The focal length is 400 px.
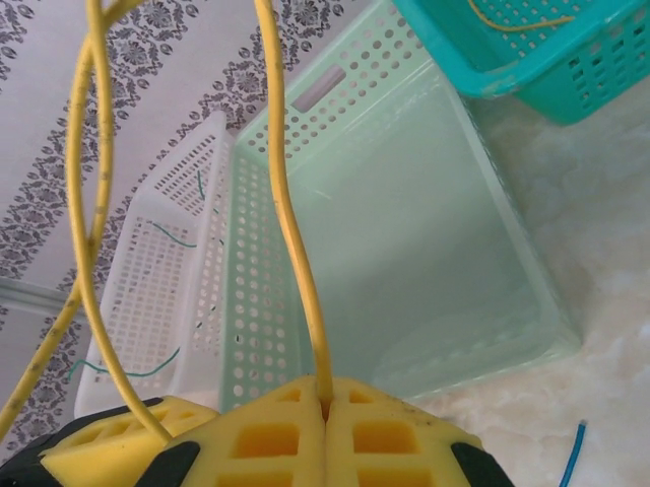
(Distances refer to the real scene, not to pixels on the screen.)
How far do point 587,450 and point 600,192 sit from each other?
0.15 metres

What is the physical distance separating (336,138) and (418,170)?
142 mm

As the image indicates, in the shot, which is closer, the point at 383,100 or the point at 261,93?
the point at 383,100

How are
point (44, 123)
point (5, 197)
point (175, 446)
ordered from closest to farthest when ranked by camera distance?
point (175, 446) < point (44, 123) < point (5, 197)

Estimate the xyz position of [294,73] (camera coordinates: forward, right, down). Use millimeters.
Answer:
(551, -43, -242)

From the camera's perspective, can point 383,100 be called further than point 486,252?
Yes

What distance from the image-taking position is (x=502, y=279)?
0.889 ft

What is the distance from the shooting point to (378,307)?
33.9 centimetres

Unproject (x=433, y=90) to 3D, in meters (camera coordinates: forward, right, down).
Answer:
(0.380, 0.103, -0.150)

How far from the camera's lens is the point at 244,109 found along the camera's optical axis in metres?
0.58

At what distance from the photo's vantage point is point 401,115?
401 millimetres

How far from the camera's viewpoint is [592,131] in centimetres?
26.5

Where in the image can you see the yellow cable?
(294, 233)

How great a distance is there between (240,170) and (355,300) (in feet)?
0.69

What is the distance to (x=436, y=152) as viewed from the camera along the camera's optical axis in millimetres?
352

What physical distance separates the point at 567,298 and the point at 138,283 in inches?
21.09

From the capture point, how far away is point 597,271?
235mm

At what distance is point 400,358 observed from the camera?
0.31m
